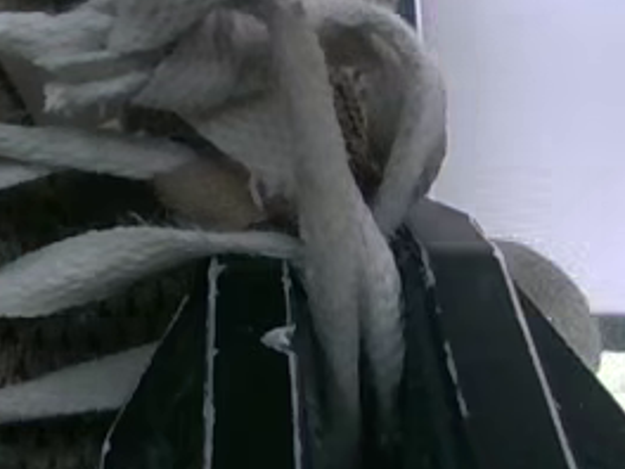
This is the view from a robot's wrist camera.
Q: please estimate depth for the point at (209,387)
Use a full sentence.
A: The z-distance from the camera to the point at (209,387) is 6.9 cm.
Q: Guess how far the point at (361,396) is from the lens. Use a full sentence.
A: The point at (361,396) lies at roughly 7.8 cm from the camera.
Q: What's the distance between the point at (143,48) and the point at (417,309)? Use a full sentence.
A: The estimated distance from the point at (417,309) to the point at (143,48) is 3.2 cm.
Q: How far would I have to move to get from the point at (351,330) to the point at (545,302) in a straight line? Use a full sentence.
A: The segment joining the point at (351,330) and the point at (545,302) has a length of 2.0 cm.
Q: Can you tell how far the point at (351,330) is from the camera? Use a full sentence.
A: From where the picture was taken, the point at (351,330) is about 7.7 cm away.
